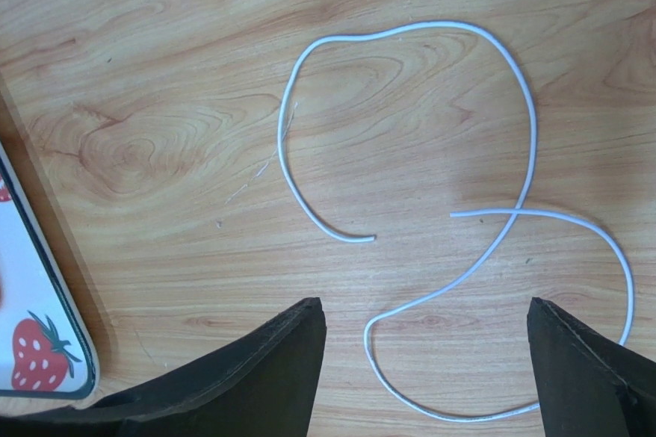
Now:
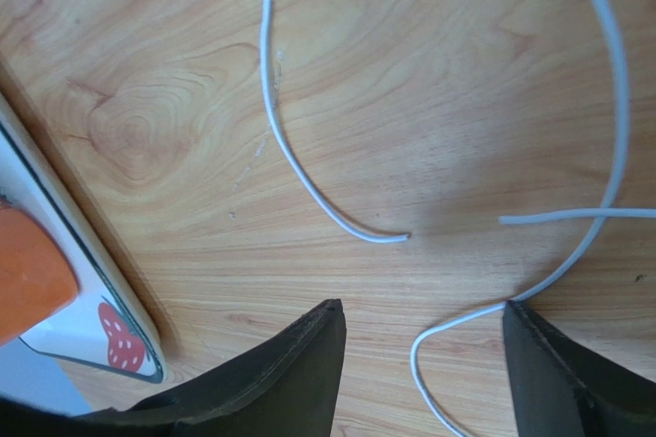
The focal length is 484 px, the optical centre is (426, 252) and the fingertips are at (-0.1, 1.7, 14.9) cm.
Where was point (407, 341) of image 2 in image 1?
[360, 325]
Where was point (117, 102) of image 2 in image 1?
[125, 126]
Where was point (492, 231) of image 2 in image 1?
[436, 232]
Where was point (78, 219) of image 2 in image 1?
[39, 228]
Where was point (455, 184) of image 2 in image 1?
[413, 200]
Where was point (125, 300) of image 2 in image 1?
[74, 307]
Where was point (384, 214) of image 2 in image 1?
[358, 221]
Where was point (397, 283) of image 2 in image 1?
[360, 275]
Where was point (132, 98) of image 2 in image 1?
[144, 125]
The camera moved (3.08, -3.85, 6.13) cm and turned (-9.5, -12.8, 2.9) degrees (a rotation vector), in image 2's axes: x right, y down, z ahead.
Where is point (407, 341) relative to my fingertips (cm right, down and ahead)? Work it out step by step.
Same point in image 1: (360, 325)
Lens distortion: small
Without the rotation = (360, 325) rotated by (9.5, 12.8, -2.9) degrees = (471, 244)
Parallax in y = 244 − 341 = -97 px
Pixels from centre = 244 − 252 = -8 px
Depth = (focal length × move down − pixels from centre × move ahead) ÷ parallax = (484 × (-3.85) − (-8) × 6.13) ÷ (-97) = (-1863.4 − (-49.04)) ÷ (-97) = -1814.36 ÷ (-97) = 18.7 cm
Right of the camera = (x − centre x) × depth ÷ focal length = (407 − 426) × 18.7 ÷ 484 = -0.7 cm
Down from the camera = (y − centre y) × depth ÷ focal length = (341 − 252) × 18.7 ÷ 484 = 3.4 cm
From the fingertips = (right, down, depth) − fingertips = (-0.7, 3.4, 18.7) − (-0.1, 1.7, 14.9) = (-0.6, 1.7, 3.8) cm
Between the fingers? no
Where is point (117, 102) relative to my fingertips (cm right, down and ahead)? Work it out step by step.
Same point in image 1: (125, 126)
Lens distortion: small
Without the rotation = (125, 126) rotated by (9.5, 12.8, -2.9) degrees = (240, 67)
Parallax in x = 240 − 117 = 123 px
Pixels from centre = 240 − 426 = -186 px
Depth = (focal length × move right − pixels from centre × move ahead) ÷ parallax = (484 × 3.08 − (-186) × 6.13) ÷ 123 = (1490.72 − (-1140.18)) ÷ 123 = 2630.9 ÷ 123 = 21.4 cm
Right of the camera ≈ -13.8 cm
Down from the camera ≈ -6.7 cm
From the fingertips = (right, down, depth) − fingertips = (-13.8, -6.7, 21.4) − (-0.1, 1.7, 14.9) = (-13.7, -8.4, 6.5) cm
Between the fingers? no
